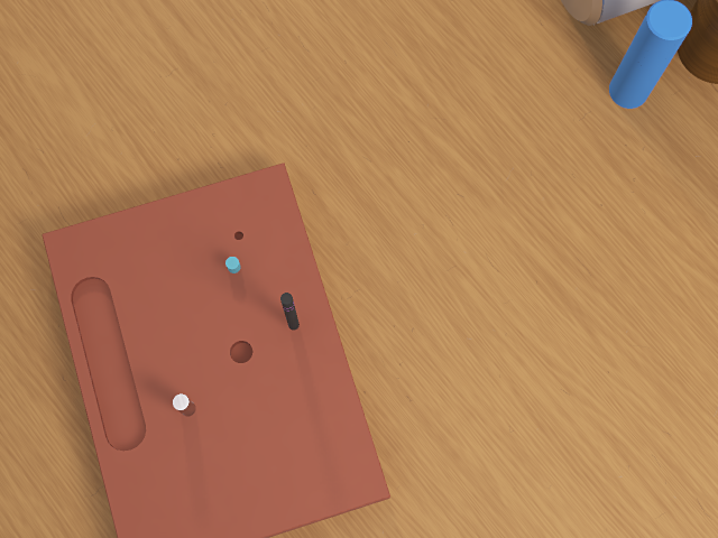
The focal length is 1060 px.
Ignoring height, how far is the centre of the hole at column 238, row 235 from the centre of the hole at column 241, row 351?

approximately 6.5 centimeters

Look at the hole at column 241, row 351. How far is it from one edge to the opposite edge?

approximately 1.2 centimeters

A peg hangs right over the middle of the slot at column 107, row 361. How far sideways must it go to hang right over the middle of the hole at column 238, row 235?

approximately 9.8 centimeters

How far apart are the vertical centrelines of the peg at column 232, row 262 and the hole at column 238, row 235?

approximately 1.8 centimeters

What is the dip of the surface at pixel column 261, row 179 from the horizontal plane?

approximately 0 degrees

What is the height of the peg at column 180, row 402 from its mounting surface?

approximately 2.4 centimeters

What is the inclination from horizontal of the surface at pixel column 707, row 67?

approximately 88 degrees

